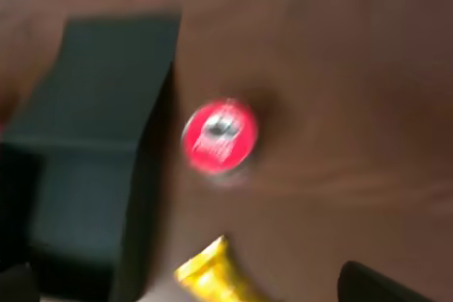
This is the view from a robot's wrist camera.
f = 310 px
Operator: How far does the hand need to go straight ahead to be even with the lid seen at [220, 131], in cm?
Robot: Close to 23.1 centimetres.
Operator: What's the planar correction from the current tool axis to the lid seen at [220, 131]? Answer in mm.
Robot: The gripper should go 36 millimetres to the right and 22 millimetres down.
